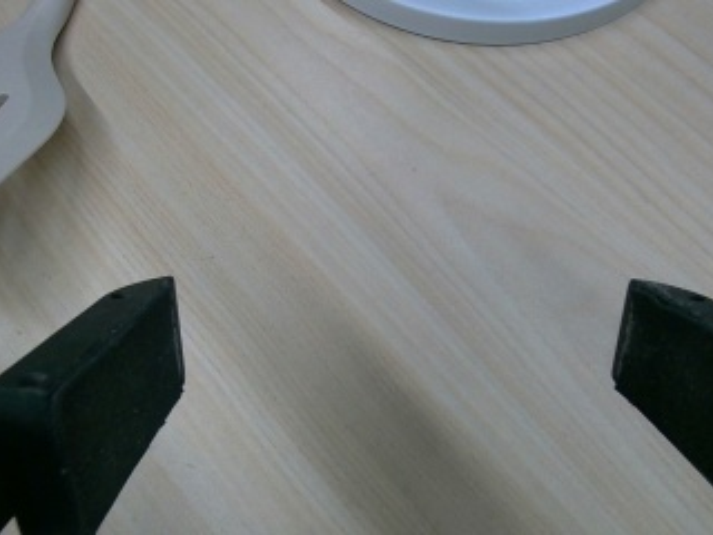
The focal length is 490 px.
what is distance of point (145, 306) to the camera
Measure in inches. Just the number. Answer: 3.1
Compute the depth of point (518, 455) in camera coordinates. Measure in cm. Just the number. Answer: 15.7
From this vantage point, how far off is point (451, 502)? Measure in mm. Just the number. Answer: 153
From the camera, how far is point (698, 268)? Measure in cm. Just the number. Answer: 17.6
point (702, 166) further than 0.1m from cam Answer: Yep
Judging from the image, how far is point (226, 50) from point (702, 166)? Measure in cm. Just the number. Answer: 19.5
